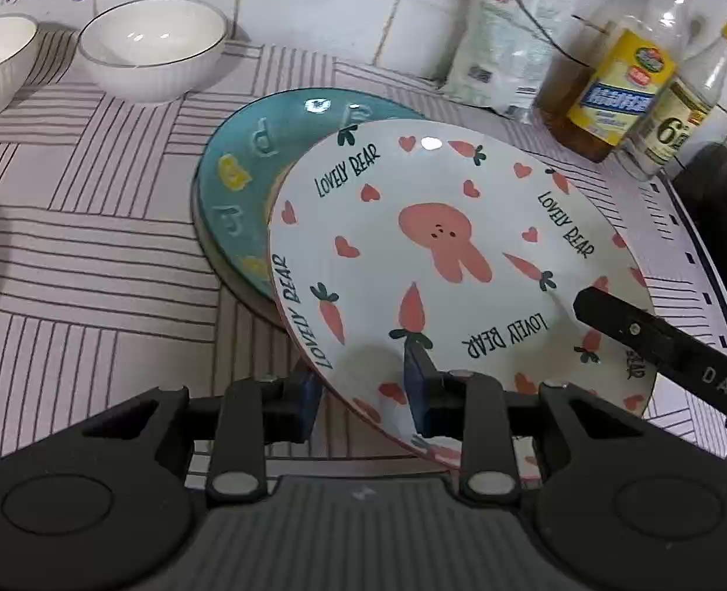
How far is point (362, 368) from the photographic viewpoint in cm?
15.9

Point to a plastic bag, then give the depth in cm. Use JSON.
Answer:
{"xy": [502, 52], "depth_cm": 34.8}

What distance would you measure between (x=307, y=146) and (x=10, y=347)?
0.783 ft

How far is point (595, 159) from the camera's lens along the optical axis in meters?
0.440

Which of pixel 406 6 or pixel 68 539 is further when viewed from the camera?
pixel 406 6

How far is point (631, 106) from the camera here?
371 mm

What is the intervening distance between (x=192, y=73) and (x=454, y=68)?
10.07 inches

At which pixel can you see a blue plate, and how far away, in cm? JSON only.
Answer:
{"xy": [250, 169], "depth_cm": 26.6}

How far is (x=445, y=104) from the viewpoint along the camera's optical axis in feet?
1.326

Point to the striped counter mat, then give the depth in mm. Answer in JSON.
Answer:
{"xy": [63, 257], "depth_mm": 220}

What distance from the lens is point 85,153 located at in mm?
257

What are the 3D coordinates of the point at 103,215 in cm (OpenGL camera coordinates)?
(-16.6, 4.8, -24.2)

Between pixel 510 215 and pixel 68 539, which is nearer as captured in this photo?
pixel 68 539

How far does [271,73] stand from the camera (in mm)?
349

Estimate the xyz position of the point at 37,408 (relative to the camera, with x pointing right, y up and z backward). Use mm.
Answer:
(-170, -64, -178)

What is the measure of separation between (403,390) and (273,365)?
0.098 meters

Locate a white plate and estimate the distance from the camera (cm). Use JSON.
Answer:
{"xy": [449, 257], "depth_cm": 21.5}

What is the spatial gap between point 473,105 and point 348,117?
175 millimetres

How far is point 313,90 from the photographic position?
29.3 cm

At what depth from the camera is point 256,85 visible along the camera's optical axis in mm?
337

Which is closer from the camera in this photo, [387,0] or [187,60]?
[187,60]
